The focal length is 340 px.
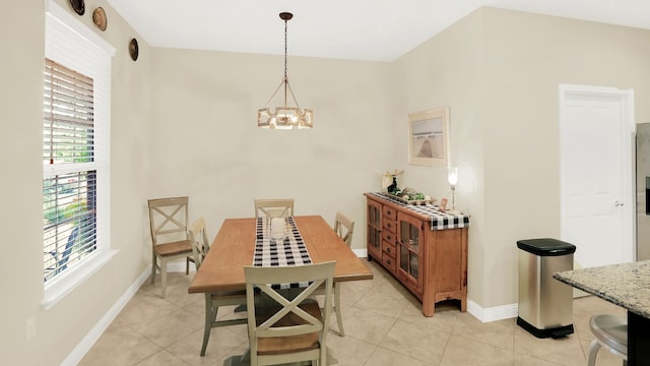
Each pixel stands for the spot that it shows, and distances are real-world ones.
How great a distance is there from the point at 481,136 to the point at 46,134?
10.4ft

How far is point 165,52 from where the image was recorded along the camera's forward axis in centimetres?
400

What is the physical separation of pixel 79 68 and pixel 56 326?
176 cm

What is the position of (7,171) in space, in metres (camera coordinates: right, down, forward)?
(-1.60, -0.06, 1.72)

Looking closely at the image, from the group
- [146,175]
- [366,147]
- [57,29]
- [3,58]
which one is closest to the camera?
[3,58]

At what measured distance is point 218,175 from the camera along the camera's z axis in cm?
420

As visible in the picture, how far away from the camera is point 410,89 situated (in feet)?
13.6

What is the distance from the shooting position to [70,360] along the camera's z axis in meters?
2.27

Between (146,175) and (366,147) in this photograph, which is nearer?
(146,175)

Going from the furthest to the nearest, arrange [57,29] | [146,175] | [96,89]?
[146,175] > [96,89] > [57,29]

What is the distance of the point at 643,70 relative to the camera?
3367 millimetres

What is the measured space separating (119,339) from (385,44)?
12.6 ft

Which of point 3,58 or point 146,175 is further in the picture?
point 146,175

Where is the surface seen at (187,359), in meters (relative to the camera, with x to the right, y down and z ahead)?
(-0.97, 1.24, 2.39)

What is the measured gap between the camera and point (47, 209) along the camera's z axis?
215cm

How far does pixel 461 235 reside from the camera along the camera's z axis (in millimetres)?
3059

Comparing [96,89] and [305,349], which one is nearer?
[305,349]

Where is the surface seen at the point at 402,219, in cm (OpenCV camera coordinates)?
(79, 36, 345)

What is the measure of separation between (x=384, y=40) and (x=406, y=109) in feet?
2.98

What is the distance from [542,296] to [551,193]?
3.05ft

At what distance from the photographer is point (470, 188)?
3.05 metres

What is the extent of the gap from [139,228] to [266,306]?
7.02 ft

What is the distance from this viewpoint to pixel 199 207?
4.16 meters
